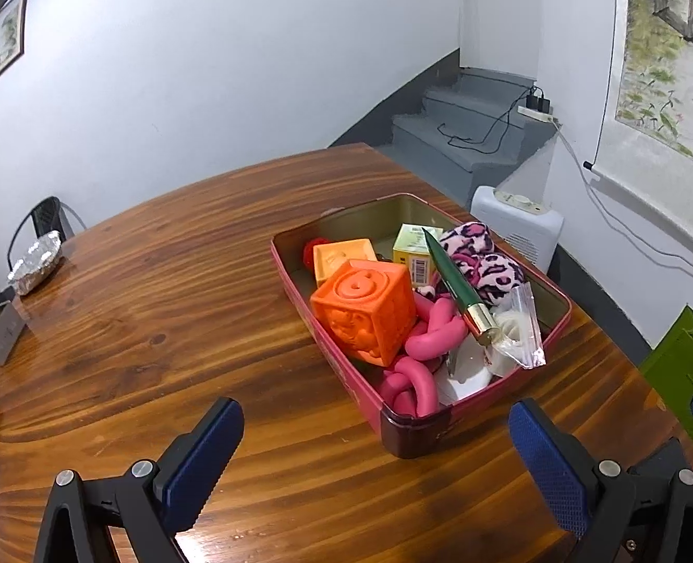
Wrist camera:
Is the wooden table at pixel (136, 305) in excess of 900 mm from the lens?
No
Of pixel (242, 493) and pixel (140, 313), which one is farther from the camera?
Pixel (140, 313)
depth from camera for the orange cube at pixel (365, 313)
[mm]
Roughly 203 mm
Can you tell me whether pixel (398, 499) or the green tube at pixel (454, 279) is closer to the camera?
Pixel (398, 499)
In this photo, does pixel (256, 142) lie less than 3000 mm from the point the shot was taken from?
Yes
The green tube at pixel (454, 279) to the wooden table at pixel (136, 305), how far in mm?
Roughly 390 mm
